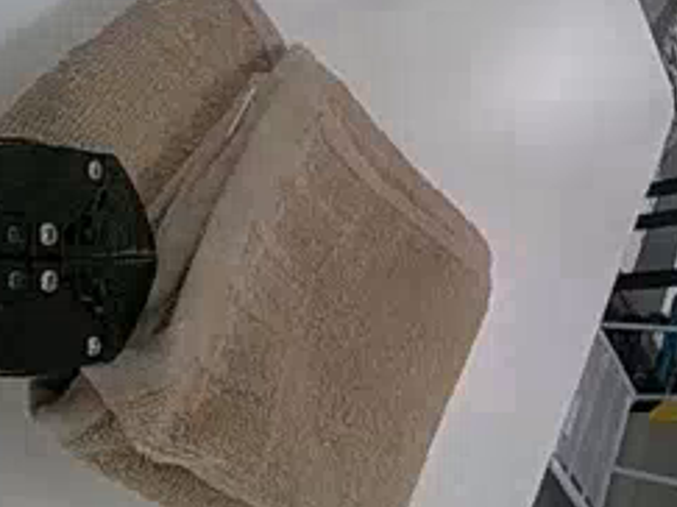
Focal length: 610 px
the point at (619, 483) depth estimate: 79.9 in
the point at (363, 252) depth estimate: 10.4 in
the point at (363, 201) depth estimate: 10.4 in
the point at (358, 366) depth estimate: 10.1 in
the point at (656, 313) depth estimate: 99.0 in
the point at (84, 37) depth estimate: 9.4 in
